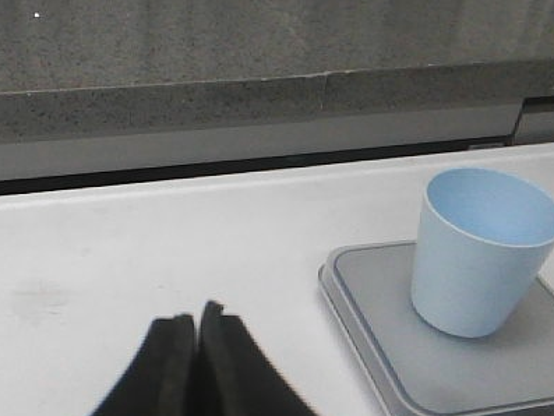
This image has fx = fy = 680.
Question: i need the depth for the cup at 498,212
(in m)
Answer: About 0.412 metres.

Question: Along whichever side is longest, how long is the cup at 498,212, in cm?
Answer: About 10.1 centimetres.

